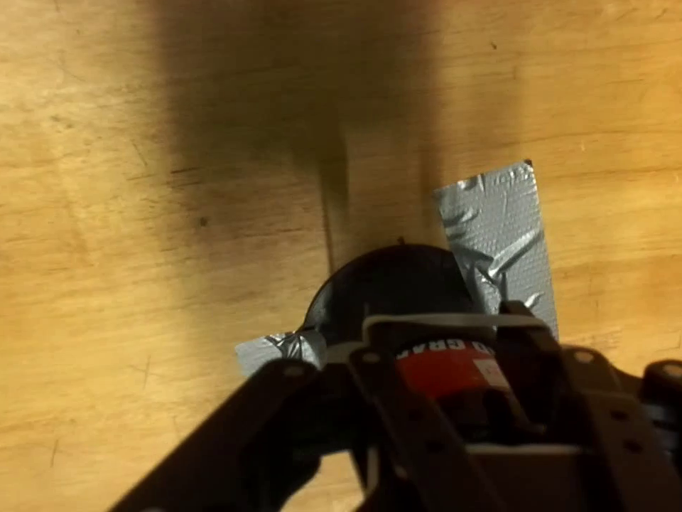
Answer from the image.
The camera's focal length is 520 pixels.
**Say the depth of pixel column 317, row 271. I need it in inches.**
9.9 in

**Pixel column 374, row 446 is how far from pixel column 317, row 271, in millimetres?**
155 mm

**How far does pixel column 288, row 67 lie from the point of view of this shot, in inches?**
8.5 in

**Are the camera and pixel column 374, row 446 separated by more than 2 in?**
Yes

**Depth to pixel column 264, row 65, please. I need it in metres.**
0.214 m

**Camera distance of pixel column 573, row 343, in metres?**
0.284 m

